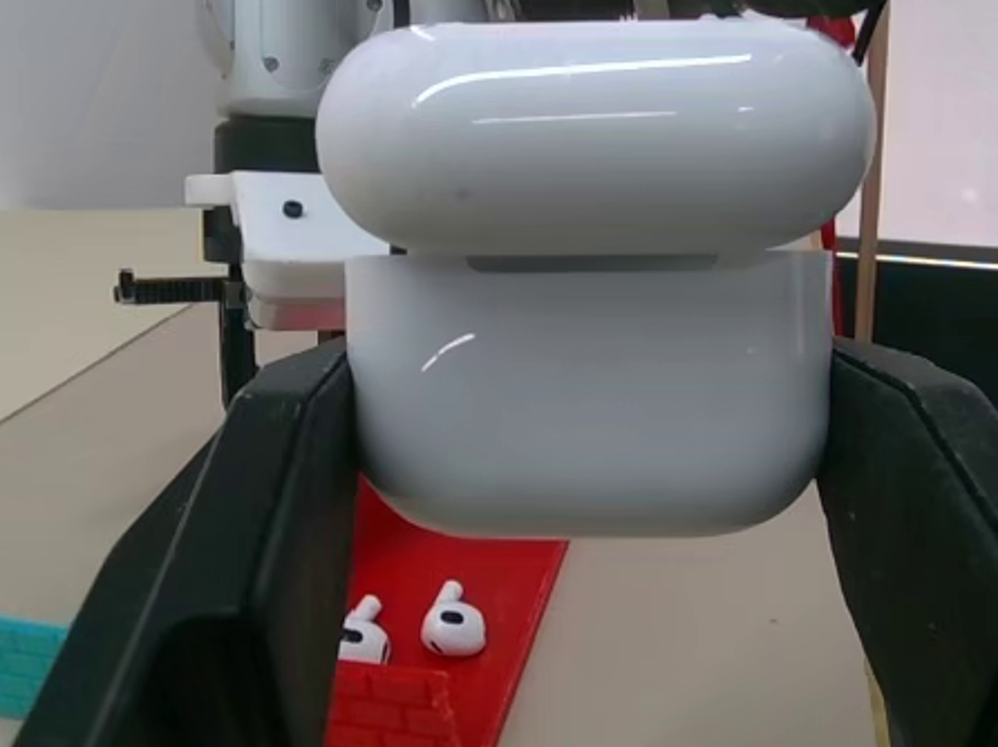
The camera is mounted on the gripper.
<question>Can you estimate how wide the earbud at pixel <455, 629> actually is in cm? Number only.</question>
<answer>1.5</answer>
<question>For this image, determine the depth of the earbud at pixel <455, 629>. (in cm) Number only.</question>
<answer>23.5</answer>
